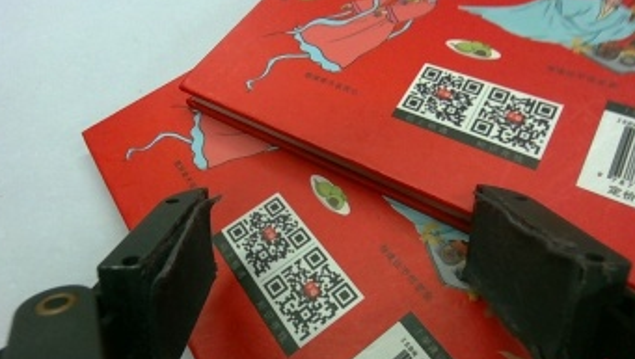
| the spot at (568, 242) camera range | 68 millimeters |
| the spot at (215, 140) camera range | 135 millimeters |
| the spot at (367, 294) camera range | 95 millimeters |
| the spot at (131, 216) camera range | 117 millimeters |
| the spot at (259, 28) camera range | 161 millimeters |
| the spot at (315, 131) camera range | 118 millimeters |
